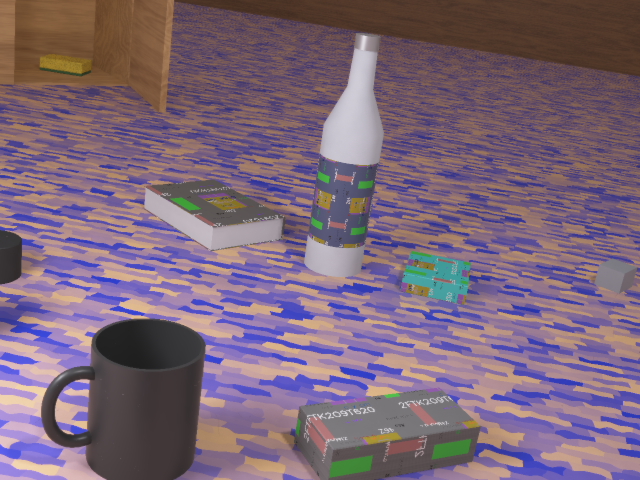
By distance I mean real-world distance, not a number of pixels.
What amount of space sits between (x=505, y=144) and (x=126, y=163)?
0.976 m

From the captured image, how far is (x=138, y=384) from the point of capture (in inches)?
23.58

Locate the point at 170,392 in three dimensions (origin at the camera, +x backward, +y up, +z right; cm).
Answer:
(-60.9, -11.1, -10.9)

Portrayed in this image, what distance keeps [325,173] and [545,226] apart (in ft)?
1.745

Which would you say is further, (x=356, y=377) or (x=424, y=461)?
(x=356, y=377)

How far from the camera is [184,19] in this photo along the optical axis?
349.0cm

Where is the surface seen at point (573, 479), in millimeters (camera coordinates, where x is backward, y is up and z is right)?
(-719, -206, 218)

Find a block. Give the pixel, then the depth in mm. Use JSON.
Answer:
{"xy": [615, 275], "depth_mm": 1158}

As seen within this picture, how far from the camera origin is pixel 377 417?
0.698 m

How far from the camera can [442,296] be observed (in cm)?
104.7

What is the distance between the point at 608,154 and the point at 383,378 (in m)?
1.431

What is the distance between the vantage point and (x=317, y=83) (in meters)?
2.451

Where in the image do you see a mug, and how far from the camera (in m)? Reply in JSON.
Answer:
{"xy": [136, 402], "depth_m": 0.604}

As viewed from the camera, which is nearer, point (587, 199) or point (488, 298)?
point (488, 298)

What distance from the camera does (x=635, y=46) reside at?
3.850 meters

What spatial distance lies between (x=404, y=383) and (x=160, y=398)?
1.000 feet

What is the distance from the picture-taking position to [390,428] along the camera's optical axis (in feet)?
2.247

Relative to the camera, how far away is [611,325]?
105.0 centimetres

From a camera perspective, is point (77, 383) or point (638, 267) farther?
point (638, 267)
